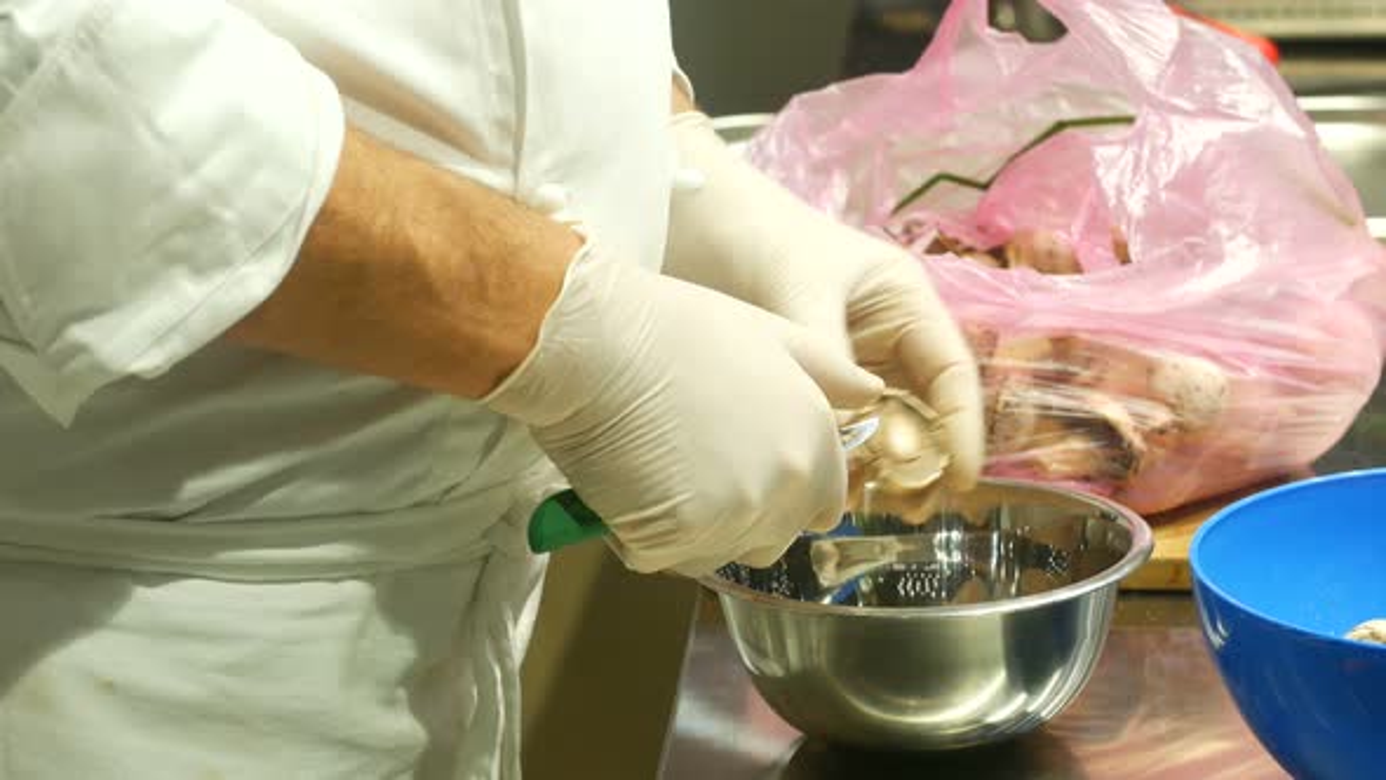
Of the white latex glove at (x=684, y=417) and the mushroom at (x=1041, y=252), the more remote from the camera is the mushroom.
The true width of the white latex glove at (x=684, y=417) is 11.7 cm.
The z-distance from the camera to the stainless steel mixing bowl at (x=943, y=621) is 115.5 cm.
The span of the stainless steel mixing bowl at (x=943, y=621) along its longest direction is 18.7 cm.
